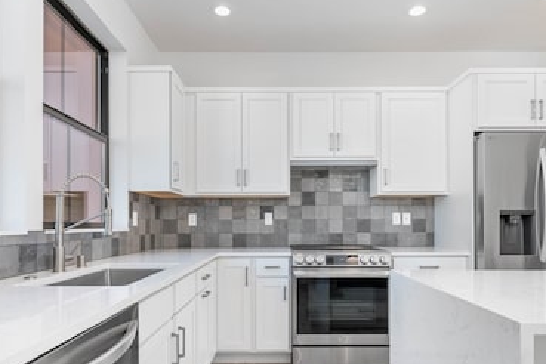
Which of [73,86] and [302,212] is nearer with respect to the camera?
[73,86]

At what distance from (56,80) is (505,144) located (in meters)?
3.00

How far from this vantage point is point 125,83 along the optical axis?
324 centimetres

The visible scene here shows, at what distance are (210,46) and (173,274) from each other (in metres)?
2.63

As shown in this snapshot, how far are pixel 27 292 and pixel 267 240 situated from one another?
2.75m

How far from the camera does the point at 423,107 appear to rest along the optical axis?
3742 millimetres

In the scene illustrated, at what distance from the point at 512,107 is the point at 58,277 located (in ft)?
10.8

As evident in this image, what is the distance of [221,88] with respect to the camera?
390cm

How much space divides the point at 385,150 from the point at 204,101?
1586 millimetres

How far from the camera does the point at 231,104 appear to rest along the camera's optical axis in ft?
12.4

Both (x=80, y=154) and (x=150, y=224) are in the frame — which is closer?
(x=80, y=154)

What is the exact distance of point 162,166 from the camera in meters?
3.25

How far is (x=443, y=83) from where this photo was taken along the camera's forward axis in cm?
409

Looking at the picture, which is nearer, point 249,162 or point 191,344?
point 191,344

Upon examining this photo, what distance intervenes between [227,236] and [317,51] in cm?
189

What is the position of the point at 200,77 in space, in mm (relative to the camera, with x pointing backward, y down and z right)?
(-4157, -947, -669)

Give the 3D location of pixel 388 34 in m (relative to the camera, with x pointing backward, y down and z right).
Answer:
(-3.76, -1.21, 0.96)

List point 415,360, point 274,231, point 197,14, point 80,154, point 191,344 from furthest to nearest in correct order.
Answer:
point 274,231 > point 197,14 > point 80,154 > point 191,344 > point 415,360

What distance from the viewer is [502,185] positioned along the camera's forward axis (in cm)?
315

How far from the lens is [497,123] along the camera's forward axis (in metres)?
3.35

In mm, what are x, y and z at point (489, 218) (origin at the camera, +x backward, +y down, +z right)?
(-3134, 272, 1571)

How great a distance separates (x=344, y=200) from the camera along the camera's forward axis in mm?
4069

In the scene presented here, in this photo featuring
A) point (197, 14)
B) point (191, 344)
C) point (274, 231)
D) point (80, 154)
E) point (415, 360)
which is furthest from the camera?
point (274, 231)
